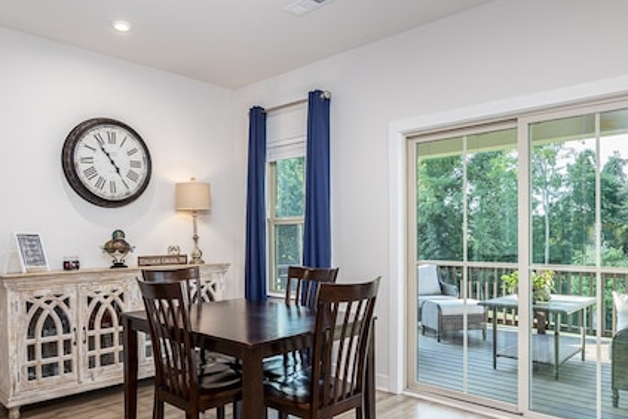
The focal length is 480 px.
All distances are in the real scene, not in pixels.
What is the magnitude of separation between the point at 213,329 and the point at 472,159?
2194mm

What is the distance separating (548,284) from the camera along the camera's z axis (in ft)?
10.1

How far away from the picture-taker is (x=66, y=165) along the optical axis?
12.8ft

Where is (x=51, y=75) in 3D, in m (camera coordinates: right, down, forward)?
(-2.09, -1.06, 3.88)

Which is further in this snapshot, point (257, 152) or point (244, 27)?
point (257, 152)

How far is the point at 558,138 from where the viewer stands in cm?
308

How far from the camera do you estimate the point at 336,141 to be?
421 centimetres

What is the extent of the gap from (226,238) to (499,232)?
9.27 feet

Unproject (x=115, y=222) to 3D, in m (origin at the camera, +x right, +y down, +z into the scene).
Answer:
(-1.74, 0.12, 4.21)

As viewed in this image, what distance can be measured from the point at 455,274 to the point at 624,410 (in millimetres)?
1298

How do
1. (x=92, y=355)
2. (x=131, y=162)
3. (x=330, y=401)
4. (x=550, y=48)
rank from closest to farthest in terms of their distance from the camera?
(x=330, y=401) → (x=550, y=48) → (x=92, y=355) → (x=131, y=162)

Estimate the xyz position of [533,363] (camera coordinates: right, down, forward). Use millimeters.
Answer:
(1447, 1016, 3143)

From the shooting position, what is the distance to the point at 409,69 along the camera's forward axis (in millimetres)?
3744

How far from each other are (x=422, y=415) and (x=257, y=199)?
8.14 ft

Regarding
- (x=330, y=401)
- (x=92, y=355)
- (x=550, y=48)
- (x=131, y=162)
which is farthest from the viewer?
(x=131, y=162)

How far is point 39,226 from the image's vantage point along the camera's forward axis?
3.77 m

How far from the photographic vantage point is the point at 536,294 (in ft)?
10.3

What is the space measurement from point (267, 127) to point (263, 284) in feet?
5.18

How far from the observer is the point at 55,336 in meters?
3.41

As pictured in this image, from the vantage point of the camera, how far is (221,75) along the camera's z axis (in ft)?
15.6

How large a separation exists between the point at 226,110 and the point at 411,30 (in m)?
2.24

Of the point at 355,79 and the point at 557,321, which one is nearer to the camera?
the point at 557,321

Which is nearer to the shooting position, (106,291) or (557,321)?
(557,321)
